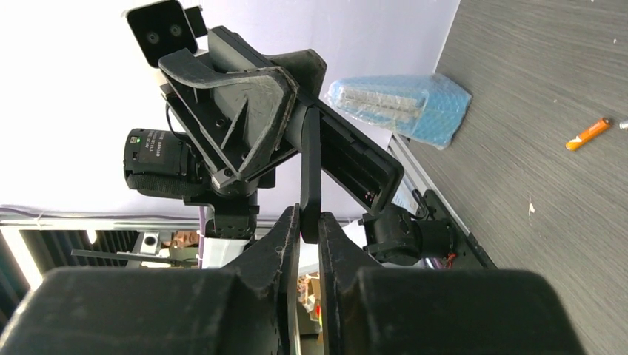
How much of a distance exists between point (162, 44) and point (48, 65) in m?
0.508

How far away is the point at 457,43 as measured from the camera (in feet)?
1.776

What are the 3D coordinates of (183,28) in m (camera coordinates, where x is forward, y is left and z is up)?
(0.246, 0.103, 0.116)

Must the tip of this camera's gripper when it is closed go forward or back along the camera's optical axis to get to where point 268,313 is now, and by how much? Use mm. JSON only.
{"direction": "back", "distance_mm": 92}

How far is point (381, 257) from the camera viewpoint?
18.65 inches

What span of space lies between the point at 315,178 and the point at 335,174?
27 millimetres

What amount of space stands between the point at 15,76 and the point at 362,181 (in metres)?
0.733

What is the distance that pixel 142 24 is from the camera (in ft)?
0.742

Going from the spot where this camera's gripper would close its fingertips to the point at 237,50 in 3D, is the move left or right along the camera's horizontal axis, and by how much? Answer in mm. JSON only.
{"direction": "left", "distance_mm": 42}

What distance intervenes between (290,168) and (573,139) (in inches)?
22.12

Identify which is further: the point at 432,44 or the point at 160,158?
the point at 432,44

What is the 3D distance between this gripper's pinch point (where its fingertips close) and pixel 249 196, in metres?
0.213

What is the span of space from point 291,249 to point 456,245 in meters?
0.472

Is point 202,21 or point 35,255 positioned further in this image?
point 35,255

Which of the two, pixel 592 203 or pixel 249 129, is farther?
pixel 592 203

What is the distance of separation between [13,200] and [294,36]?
0.733 meters

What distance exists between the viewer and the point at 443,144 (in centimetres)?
54.6

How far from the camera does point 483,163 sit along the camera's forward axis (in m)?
0.469

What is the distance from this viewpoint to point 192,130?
0.730 ft

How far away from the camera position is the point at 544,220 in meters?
0.367

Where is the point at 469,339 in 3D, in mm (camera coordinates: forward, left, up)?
(29, -14, -15)

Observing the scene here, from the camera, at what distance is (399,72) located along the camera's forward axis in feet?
2.243

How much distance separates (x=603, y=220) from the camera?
0.307 meters

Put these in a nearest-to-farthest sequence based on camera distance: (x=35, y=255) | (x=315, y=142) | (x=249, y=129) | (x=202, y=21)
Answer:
(x=315, y=142)
(x=249, y=129)
(x=202, y=21)
(x=35, y=255)

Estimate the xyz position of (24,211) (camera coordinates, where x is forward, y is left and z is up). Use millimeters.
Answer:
(741, 682, -76)

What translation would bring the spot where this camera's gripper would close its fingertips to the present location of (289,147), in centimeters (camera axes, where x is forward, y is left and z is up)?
(4.5, 1.3, 3.6)

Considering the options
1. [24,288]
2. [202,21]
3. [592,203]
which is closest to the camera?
[202,21]
